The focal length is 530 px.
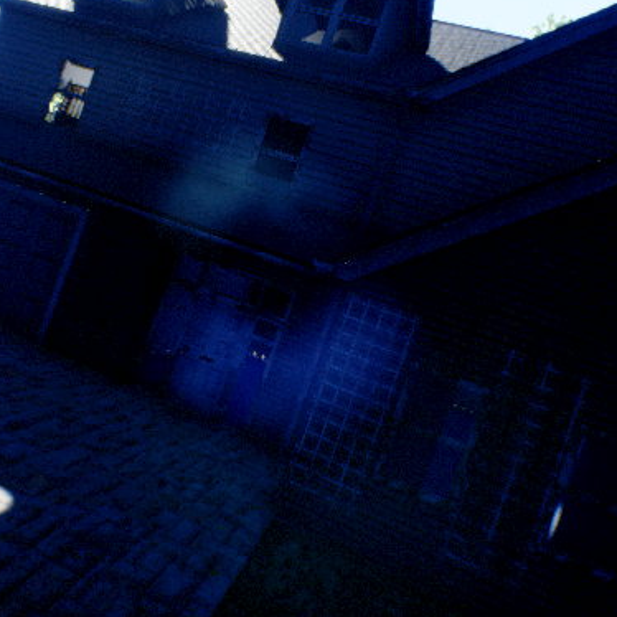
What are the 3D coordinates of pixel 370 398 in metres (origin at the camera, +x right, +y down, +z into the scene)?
(0.78, 1.15, 7.14)

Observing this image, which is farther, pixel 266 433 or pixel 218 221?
pixel 266 433

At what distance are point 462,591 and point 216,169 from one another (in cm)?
793

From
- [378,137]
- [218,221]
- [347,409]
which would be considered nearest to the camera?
[347,409]

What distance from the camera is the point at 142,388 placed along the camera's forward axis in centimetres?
1036

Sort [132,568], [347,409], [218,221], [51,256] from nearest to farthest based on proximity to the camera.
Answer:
[132,568] < [347,409] < [218,221] < [51,256]

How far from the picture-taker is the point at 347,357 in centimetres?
723

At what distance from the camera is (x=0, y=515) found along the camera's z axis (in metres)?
4.95

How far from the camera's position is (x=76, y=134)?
10.8m

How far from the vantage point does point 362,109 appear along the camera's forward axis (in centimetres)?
980

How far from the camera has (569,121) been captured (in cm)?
923

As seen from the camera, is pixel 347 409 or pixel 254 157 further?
pixel 254 157

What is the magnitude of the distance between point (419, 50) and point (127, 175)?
6.93 meters

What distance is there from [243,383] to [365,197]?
6.93 m

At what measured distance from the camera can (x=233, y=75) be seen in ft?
33.5

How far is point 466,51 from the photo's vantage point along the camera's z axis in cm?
1231

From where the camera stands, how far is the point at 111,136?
10.6 meters

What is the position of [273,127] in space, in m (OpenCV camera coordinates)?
(-0.97, -4.79, 13.56)

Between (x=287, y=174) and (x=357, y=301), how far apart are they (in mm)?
12540

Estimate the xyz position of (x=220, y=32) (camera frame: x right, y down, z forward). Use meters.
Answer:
(-1.92, -5.99, 10.83)

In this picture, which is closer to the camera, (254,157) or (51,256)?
(254,157)

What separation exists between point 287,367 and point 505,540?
4.44 meters

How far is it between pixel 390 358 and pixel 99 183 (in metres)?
6.22
